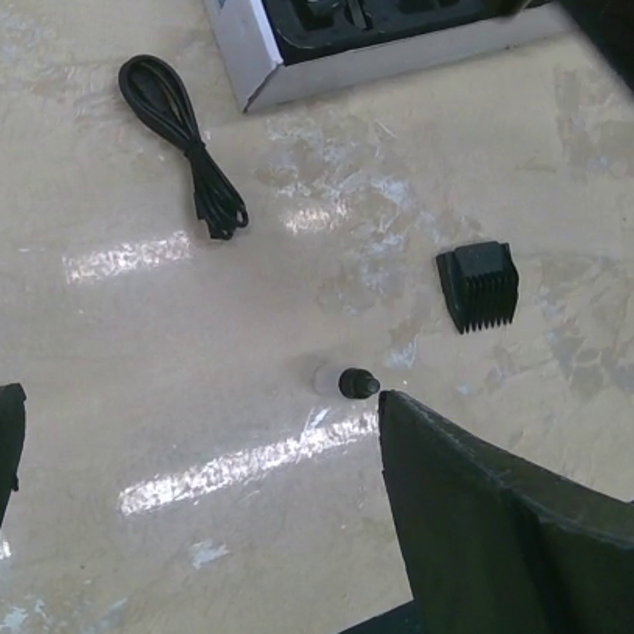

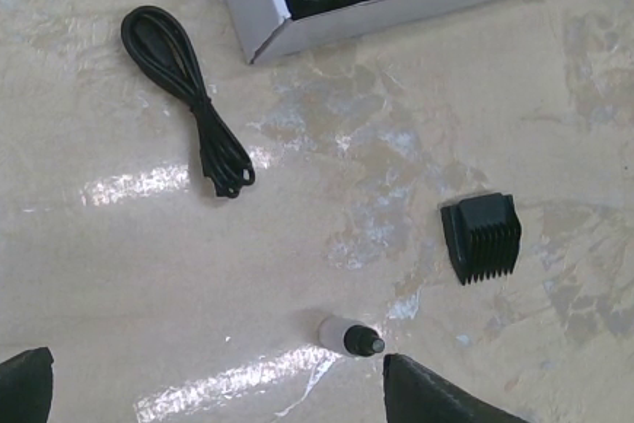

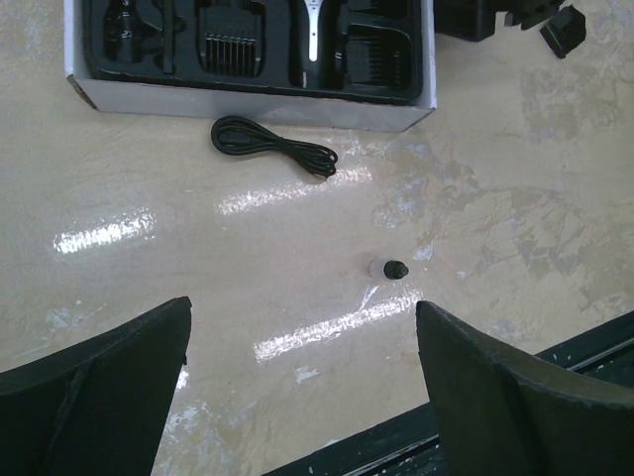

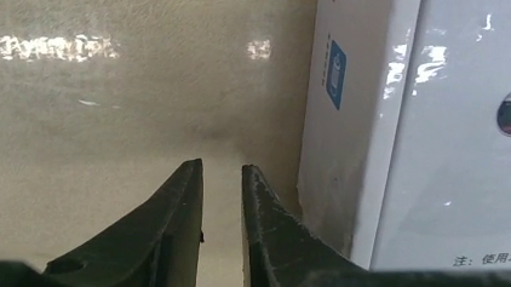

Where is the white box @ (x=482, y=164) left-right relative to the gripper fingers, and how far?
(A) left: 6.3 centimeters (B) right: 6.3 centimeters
B
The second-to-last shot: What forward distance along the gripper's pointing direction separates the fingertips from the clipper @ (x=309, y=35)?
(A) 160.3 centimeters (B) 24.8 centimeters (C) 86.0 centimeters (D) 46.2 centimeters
B
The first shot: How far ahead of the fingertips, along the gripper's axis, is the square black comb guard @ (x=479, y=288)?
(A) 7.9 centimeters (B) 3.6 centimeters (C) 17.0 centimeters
C
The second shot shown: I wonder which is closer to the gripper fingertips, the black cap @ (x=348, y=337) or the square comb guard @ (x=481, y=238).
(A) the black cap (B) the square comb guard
A
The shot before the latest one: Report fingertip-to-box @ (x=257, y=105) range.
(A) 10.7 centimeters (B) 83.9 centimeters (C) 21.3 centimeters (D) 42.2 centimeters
C
